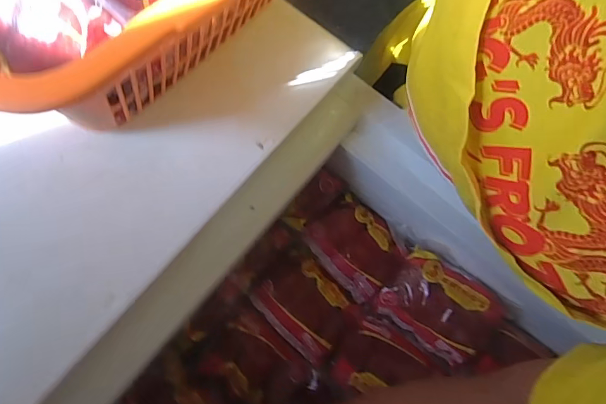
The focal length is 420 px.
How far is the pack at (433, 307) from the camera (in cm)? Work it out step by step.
Endpoints: (397, 275), (489, 343)
Physical span: about 13.7 cm
Span in pixels = sqrt((489 - 397)^2 + (343 - 275)^2) = 114 px
Distance from the camera = focal length * physical span / span in pixels = 420 * 13.7 / 114 = 50.5 cm
